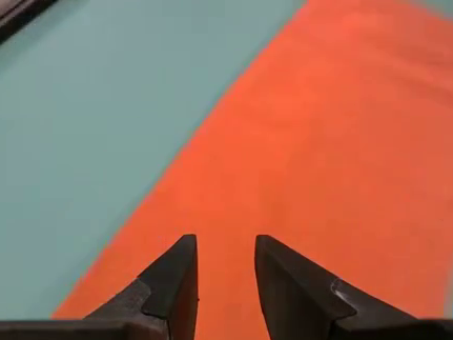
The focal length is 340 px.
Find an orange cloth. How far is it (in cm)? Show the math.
Position in the image: (334, 159)
Endpoints: (211, 114), (448, 299)
Size in the image = √((448 − 211)² + (299 − 114)²) = 301 px
Real size ≈ 25.3 cm
Distance from the camera = focal length × real size / size in the image = 340 × 25.3 / 301 = 28.6 cm
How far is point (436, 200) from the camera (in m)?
0.295
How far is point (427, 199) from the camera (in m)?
0.296
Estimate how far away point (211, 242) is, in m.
0.280
